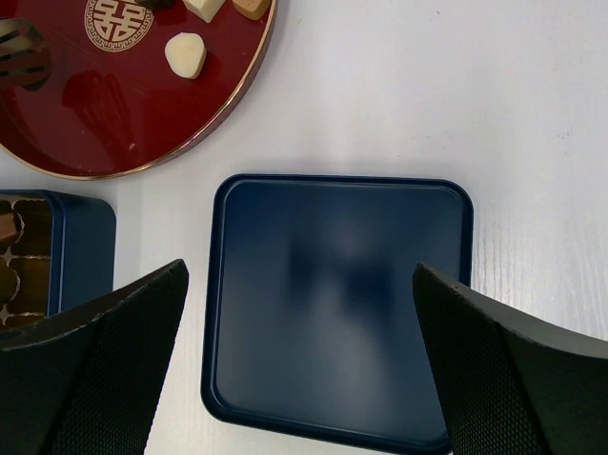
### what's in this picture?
a dark blue, lid-like square lies on a white table between two black gripper fingers, with part of a red round tray and a blue box to the left.

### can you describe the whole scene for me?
it's a view down onto a white tabletop, with black gripper fingers coming in from the bottom corners. a shiny red round tray with a gold emblem and a few small pieces on it is at the top left, and below it is an open blue box with some items inside. a flat dark blue square with rounded corners sits near the middle, and the right side of the table is mostly bare.

### What's the z-distance of the dark blue square lid @ (337, 304) from the camera?
27.0 cm

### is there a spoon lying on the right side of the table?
no, there's no spoon there.

